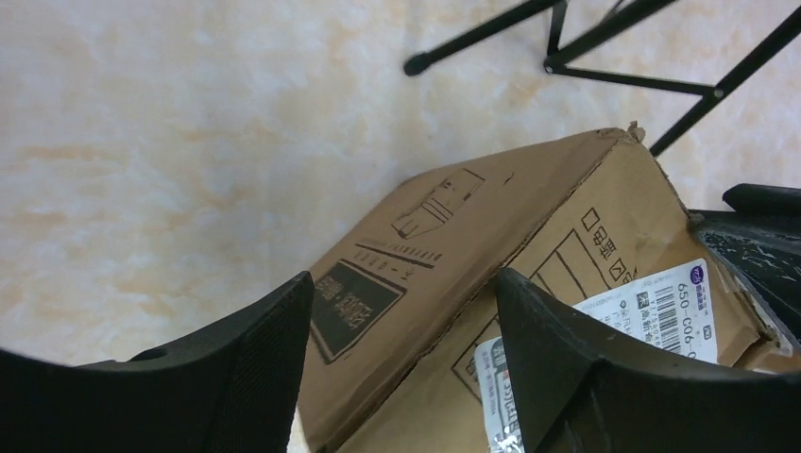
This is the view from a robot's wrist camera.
The fingertips would come level with the smaller brown cardboard express box @ (563, 209) after a forward move of 0.03 meters.
The smaller brown cardboard express box @ (563, 209) is positioned to the gripper's right.
